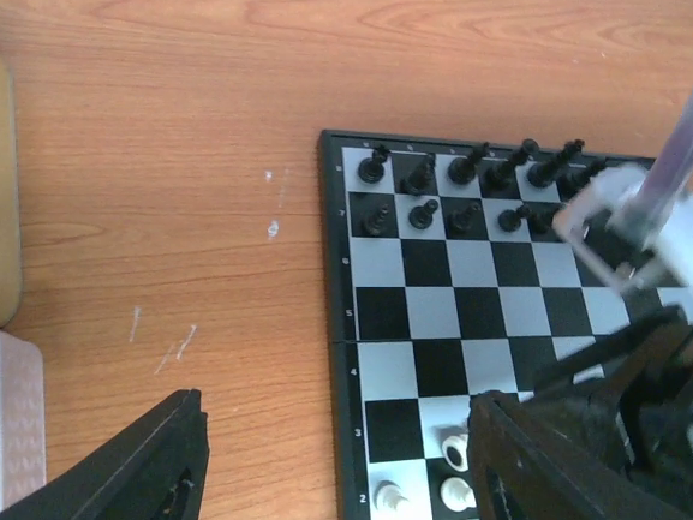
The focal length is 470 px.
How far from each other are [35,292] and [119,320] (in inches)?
1.86

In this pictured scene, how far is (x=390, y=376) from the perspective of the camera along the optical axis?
266 mm

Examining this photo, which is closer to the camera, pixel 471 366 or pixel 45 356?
pixel 45 356

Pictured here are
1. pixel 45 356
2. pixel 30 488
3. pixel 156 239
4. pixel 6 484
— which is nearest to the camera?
pixel 6 484

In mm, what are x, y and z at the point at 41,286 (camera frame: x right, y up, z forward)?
(-167, -15, 251)

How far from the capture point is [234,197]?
0.30 m

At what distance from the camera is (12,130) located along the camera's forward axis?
0.27 metres

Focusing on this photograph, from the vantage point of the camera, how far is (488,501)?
0.09m

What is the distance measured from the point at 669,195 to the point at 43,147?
12.44 inches

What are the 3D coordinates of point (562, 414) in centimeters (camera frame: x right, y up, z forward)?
(7.3, -5.2, 16.0)

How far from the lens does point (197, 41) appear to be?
1.086 ft

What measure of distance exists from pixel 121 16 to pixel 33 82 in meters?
0.08

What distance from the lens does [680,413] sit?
13.1 centimetres

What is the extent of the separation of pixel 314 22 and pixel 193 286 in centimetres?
23.1

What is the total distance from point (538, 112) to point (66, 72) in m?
0.35

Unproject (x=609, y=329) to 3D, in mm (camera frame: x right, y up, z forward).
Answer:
(173, -46, 312)

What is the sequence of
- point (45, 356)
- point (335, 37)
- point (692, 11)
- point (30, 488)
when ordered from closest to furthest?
point (30, 488), point (45, 356), point (335, 37), point (692, 11)

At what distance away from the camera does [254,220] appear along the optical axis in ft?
0.97

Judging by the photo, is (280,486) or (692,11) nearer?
(280,486)

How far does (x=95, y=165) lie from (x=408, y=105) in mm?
224

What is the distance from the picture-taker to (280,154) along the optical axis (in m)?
0.32

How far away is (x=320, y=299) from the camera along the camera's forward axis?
288mm

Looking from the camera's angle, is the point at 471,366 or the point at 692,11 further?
the point at 692,11
